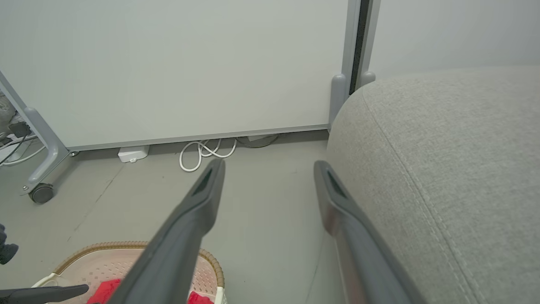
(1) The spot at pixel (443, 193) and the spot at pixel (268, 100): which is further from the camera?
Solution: The spot at pixel (268, 100)
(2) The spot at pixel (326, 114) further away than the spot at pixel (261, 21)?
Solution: Yes
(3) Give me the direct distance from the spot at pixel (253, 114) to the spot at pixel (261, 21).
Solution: ~255 millimeters
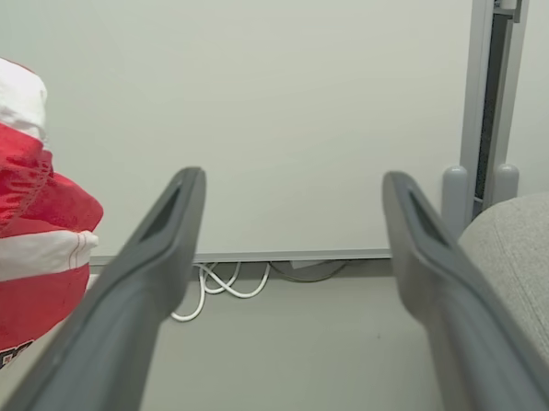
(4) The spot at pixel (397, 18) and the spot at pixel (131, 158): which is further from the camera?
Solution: The spot at pixel (131, 158)
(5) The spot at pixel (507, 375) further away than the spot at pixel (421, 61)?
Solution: No
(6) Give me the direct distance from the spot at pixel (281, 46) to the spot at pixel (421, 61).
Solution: ~209 millimeters
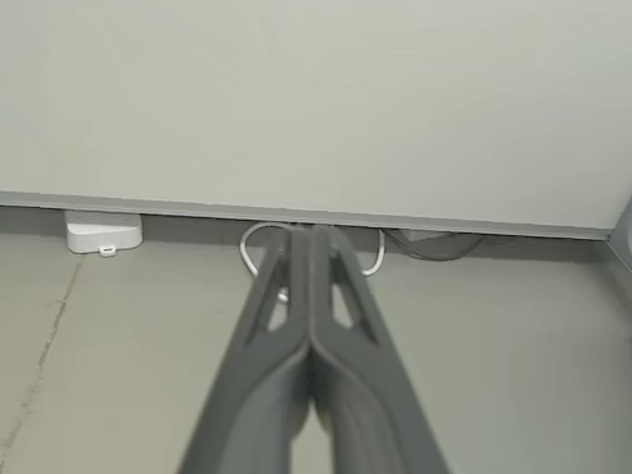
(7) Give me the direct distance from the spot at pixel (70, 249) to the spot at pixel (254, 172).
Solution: ~258 millimeters
